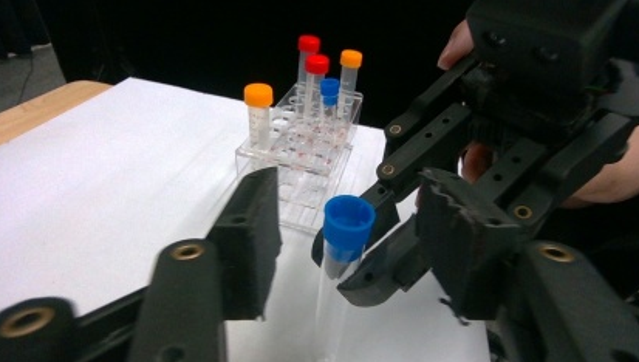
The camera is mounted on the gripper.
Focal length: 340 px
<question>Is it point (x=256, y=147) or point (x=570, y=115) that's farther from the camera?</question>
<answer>Point (x=256, y=147)</answer>
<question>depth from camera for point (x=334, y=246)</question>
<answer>11.1 cm</answer>
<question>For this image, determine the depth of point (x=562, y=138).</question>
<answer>12.1 cm</answer>
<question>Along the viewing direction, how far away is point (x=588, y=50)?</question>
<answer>9.9 cm</answer>
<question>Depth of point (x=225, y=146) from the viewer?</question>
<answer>40.2 cm</answer>
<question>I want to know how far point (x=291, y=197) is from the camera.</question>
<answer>32.5 cm</answer>
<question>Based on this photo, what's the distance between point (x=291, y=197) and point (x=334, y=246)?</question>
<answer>21.7 cm</answer>
